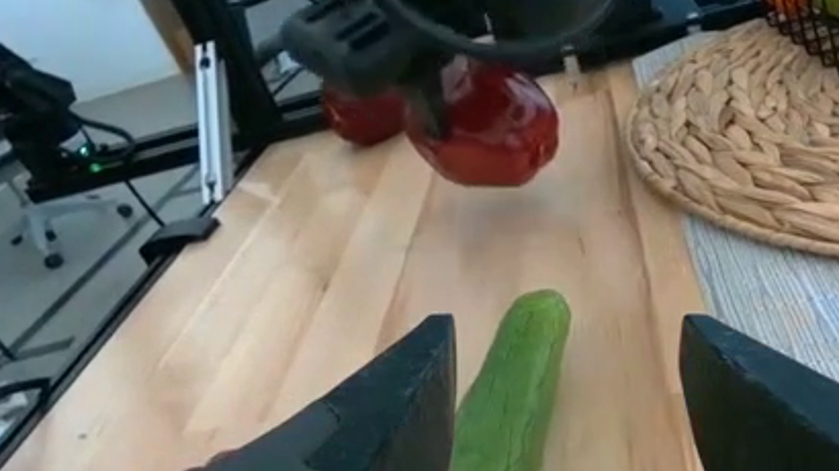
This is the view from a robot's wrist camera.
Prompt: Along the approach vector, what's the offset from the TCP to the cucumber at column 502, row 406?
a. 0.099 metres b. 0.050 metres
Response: a. 0.099 metres

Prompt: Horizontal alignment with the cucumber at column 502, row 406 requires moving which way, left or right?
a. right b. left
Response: b. left

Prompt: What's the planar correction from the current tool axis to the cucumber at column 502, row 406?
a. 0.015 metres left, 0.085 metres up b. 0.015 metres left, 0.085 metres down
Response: b. 0.015 metres left, 0.085 metres down

